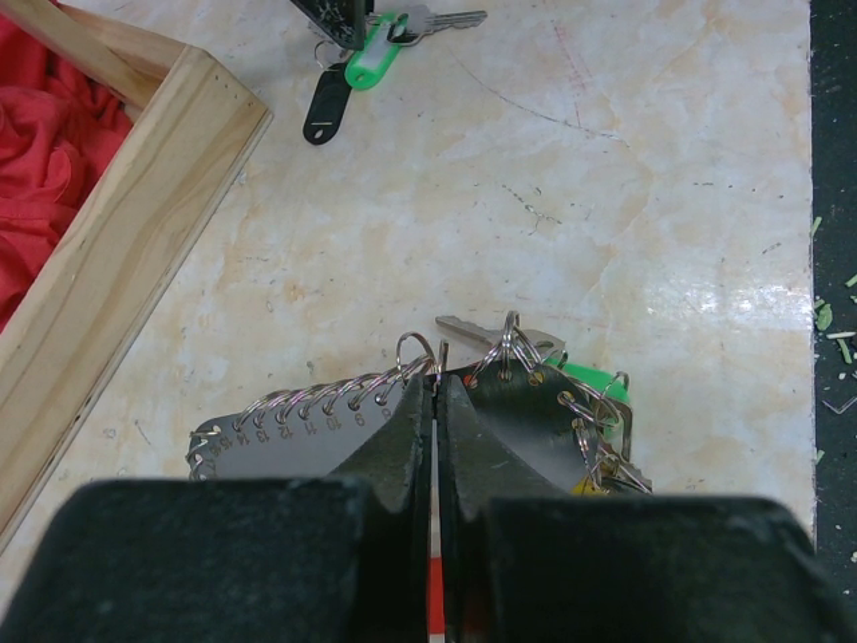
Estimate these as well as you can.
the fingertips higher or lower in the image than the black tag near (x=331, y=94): Lower
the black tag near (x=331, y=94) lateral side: Left
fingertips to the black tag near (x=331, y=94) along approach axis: 19 centimetres
